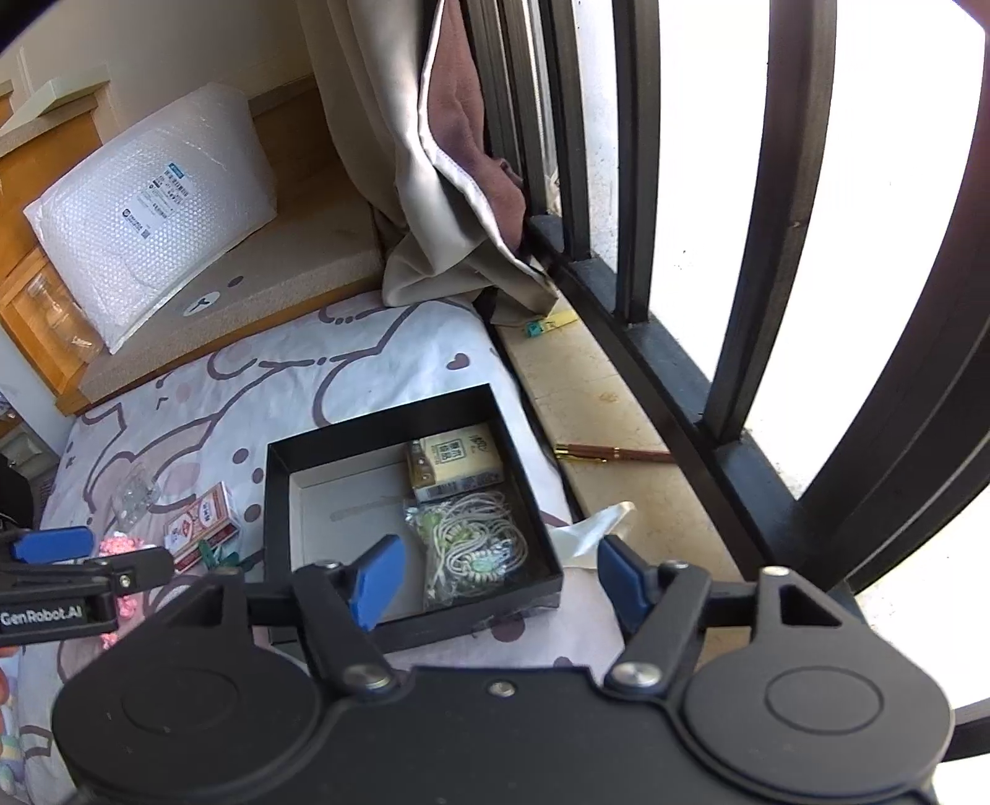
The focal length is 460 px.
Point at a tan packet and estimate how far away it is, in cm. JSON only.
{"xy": [455, 467], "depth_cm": 37.0}
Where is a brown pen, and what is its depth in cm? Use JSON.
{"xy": [613, 454], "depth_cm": 45.0}
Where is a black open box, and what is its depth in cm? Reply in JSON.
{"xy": [277, 482], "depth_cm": 34.7}
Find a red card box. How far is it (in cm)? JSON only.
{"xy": [200, 522], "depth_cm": 36.3}
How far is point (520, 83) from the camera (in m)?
0.42
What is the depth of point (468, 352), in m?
0.51
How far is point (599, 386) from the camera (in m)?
0.52
